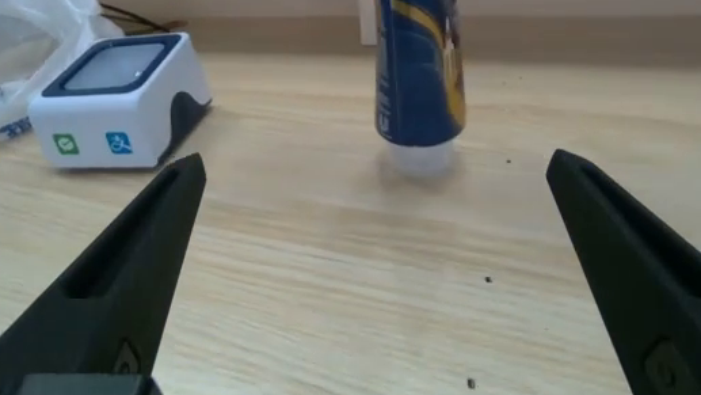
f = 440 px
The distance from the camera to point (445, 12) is 21.4 centimetres.
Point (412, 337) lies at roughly 20.6 centimetres from the camera.
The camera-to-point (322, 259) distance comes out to 24.8 centimetres.
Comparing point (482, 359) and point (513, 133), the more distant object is point (513, 133).
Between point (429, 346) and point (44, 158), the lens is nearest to point (429, 346).
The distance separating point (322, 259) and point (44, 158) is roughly 27.4 centimetres.
